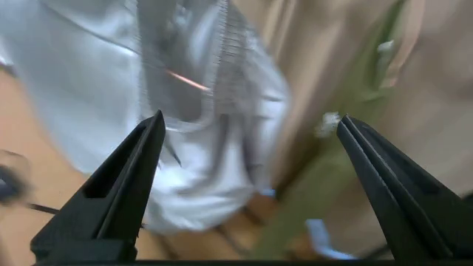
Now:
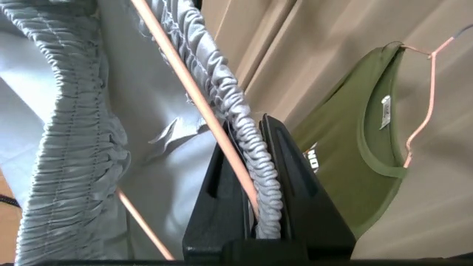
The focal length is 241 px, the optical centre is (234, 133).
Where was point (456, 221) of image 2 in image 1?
out of view
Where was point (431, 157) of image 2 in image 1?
[458, 100]
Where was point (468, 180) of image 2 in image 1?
out of view
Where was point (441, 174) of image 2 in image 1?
out of view
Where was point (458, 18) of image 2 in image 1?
out of view
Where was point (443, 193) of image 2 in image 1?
out of view
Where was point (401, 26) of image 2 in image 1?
out of view
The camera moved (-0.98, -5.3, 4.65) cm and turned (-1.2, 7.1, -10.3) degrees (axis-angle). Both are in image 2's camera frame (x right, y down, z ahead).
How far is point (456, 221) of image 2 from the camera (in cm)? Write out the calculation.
Match in image 1: out of view, so can't triangulate
Estimated depth ≈ 53.0 cm
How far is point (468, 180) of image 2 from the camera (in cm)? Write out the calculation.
Match in image 1: out of view, so can't triangulate
Estimated depth ≈ 48.1 cm
